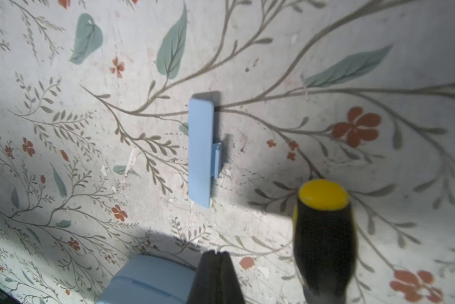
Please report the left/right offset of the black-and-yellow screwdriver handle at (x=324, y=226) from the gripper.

right by 4.0 cm

